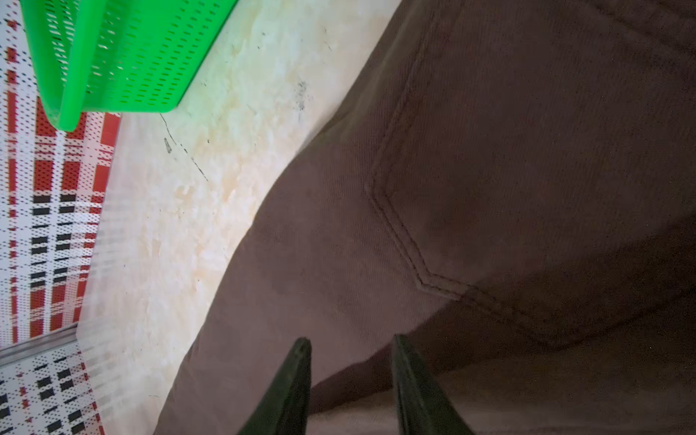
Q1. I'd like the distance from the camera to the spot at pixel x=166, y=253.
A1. 13.5 in

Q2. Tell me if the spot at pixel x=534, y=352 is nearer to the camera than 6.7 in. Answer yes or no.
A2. yes

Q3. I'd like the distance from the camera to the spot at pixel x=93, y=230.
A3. 22.7 in

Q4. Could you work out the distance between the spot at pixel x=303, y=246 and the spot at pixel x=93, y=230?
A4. 27.4 in

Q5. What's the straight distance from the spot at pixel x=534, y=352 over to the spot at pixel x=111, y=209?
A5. 24.7 in

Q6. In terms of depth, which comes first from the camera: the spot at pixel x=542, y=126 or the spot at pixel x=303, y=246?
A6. the spot at pixel x=542, y=126

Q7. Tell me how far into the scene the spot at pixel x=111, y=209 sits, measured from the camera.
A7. 18.0 in

